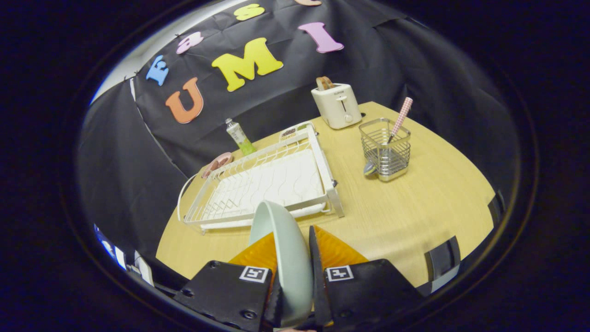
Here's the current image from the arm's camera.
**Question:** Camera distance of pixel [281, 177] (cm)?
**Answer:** I'd say 39.8 cm.

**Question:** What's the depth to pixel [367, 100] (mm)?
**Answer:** Estimated at 729 mm.

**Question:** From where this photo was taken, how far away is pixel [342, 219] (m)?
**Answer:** Roughly 0.232 m from the viewpoint.

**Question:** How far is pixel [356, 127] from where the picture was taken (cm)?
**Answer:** Depth: 48.5 cm.

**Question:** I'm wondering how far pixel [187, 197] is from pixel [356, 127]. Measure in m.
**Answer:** Around 0.915 m.

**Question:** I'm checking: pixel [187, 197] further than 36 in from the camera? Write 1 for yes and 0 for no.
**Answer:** 0

